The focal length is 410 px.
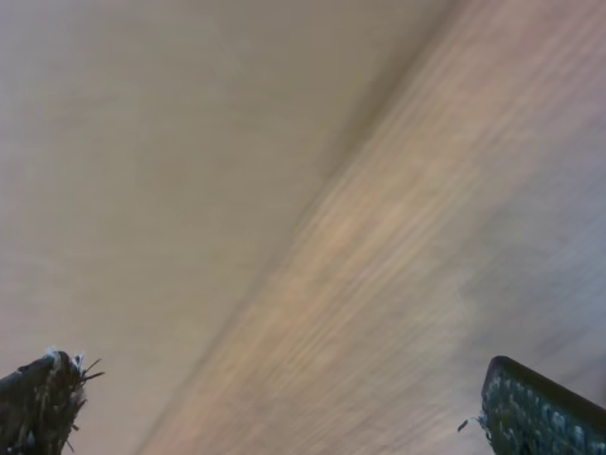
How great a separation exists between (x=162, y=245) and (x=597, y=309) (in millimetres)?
211

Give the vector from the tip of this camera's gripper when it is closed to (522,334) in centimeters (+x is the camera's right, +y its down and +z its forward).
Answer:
(7.9, 0.2, 4.7)

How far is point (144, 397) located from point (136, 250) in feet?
0.64

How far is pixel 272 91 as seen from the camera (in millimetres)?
197

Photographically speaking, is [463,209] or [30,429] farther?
[463,209]

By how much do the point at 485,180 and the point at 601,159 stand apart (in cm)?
3.8

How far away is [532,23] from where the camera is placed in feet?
0.52

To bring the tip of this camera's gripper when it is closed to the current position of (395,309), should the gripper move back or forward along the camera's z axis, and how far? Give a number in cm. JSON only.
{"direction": "forward", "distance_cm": 9.1}

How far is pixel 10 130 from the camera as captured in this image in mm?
170

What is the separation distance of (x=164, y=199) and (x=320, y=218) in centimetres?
8.8

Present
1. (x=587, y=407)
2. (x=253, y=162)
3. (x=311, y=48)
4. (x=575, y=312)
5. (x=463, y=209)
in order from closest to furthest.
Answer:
(x=587, y=407)
(x=575, y=312)
(x=463, y=209)
(x=311, y=48)
(x=253, y=162)

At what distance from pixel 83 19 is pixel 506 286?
0.18 meters

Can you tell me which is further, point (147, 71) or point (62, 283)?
point (62, 283)

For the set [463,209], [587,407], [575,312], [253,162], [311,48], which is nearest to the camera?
[587,407]

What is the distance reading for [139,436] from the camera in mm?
416

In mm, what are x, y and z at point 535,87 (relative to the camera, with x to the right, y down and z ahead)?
(86, -51, 153)

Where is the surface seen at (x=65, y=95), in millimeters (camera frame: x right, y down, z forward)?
(-100, -56, 167)

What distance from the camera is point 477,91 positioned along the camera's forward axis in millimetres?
172

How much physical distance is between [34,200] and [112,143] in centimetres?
5.1

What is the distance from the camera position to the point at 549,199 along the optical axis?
14.3cm

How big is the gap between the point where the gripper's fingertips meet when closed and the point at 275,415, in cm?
16.6

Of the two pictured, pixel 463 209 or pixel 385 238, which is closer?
pixel 463 209

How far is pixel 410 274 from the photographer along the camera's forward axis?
0.601 ft

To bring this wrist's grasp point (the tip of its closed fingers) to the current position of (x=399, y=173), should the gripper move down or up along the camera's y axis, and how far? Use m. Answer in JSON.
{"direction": "up", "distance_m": 0.060}

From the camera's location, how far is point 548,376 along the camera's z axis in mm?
133

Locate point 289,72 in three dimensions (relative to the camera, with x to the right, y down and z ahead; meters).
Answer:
(-0.006, -0.073, 0.194)

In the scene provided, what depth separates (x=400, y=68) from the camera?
8.23 inches
